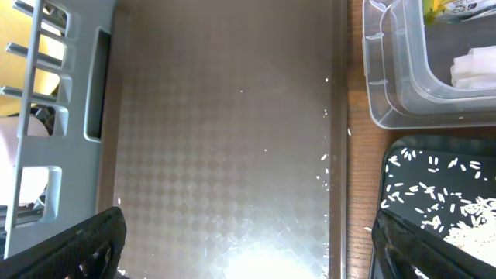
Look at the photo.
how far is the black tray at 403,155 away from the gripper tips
0.191 metres
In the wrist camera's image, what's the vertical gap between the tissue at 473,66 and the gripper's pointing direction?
0.042 metres up
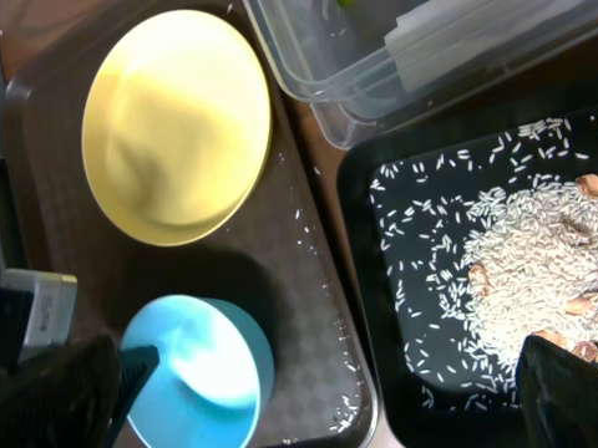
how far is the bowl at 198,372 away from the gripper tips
0.256 metres
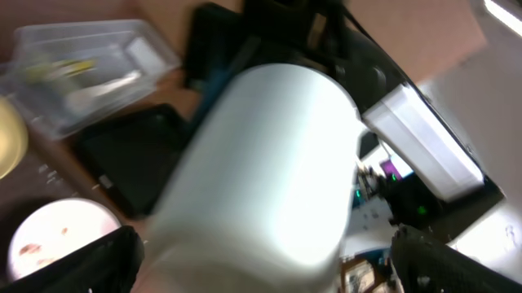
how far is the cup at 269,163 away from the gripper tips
0.030 metres
